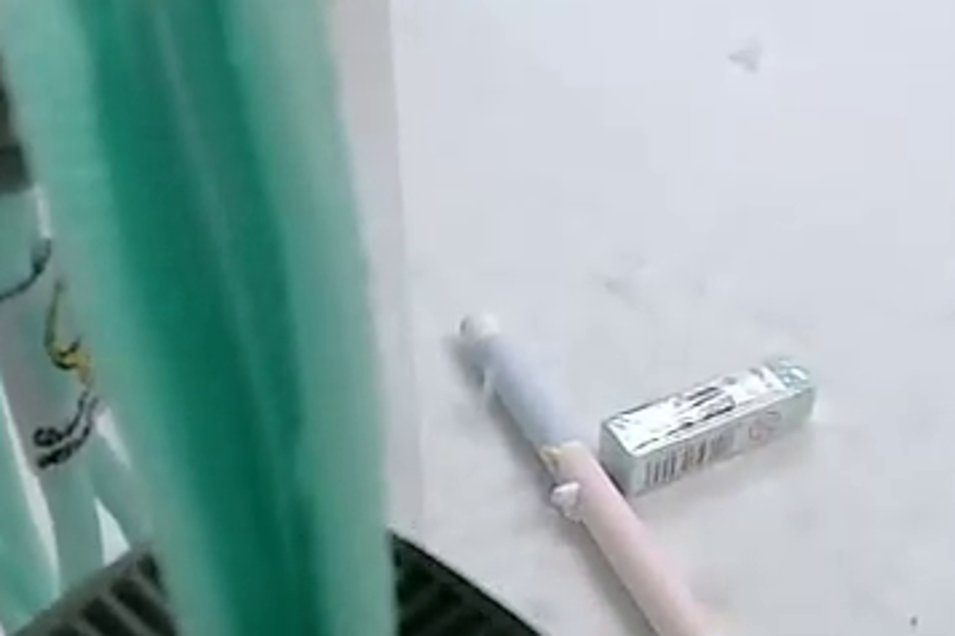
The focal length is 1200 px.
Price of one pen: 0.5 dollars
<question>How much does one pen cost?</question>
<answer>0.5 dollars</answer>
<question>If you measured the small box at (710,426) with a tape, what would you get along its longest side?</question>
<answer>6.1 centimeters.</answer>
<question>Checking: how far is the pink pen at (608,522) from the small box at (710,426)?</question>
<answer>4.1 centimeters.</answer>
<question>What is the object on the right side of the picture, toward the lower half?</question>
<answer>A small box with a barcode</answer>
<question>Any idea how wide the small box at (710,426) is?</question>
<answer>2.1 centimeters.</answer>
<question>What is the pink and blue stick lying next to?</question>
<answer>It is lying next to a small shiny box.</answer>
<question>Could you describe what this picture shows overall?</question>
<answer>A pale surface holds a slim pink and light blue pen-like stick and a small shiny box with a barcode. A blurry green object fills much of the left side, with something dark and ridged at the bottom behind it.</answer>
